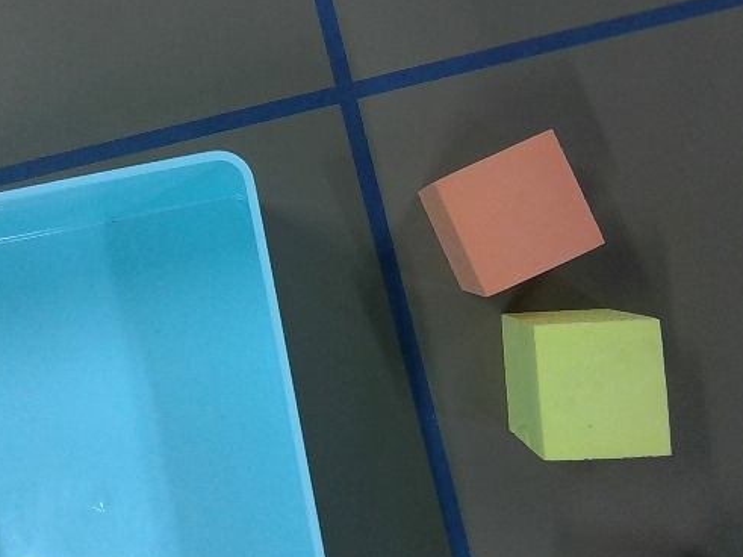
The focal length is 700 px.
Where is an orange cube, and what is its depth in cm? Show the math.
Position in the image: (509, 215)
Edge pixels: (484, 160), (536, 273)
Span in the image = √((536 − 484)² + (273 − 160)²) = 124 px
True span ≈ 5.9 cm
Depth = focal length × true span / span in the image = 700 × 5.9 / 124 = 33.3 cm
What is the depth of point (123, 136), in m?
0.401
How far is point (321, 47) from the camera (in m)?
0.401
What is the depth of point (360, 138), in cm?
39.9
